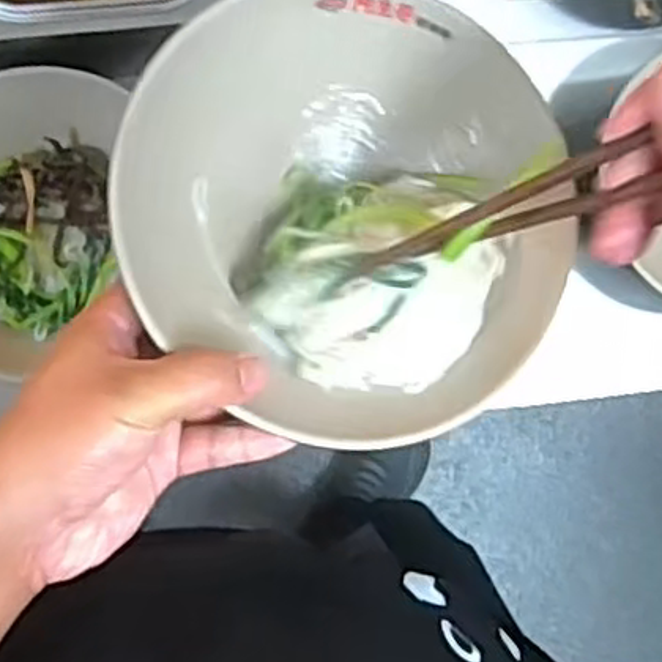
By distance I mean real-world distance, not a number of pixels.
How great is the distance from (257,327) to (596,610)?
1310 mm

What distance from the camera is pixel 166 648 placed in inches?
16.33

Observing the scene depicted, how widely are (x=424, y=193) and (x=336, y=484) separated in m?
1.113

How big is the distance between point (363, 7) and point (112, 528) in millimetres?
260

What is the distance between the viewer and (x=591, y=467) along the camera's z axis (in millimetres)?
1608

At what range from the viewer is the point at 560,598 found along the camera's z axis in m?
1.600

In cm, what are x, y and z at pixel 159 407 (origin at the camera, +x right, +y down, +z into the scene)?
(-6.8, 3.0, 40.2)

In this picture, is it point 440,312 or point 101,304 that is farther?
point 440,312

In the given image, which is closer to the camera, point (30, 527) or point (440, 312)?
point (30, 527)

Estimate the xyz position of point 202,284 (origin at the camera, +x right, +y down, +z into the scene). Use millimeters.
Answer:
(-59, -22, 460)

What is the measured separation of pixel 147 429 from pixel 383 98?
203mm

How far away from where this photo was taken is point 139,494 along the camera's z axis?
43.6 cm

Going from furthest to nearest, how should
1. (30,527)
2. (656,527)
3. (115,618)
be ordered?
1. (656,527)
2. (115,618)
3. (30,527)

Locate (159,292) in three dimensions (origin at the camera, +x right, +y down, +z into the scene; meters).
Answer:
(-0.074, -0.017, 0.433)

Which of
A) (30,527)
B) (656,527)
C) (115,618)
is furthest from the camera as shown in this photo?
(656,527)

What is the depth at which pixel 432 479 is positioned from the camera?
161.1 centimetres

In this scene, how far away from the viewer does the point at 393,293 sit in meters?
0.448

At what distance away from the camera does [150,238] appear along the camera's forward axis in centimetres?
43.6

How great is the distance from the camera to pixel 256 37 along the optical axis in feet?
1.511

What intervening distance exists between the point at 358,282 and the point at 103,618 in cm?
18.5

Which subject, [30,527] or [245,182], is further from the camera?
[245,182]

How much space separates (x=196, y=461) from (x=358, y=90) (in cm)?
19.5

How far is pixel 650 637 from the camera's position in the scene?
1633 millimetres
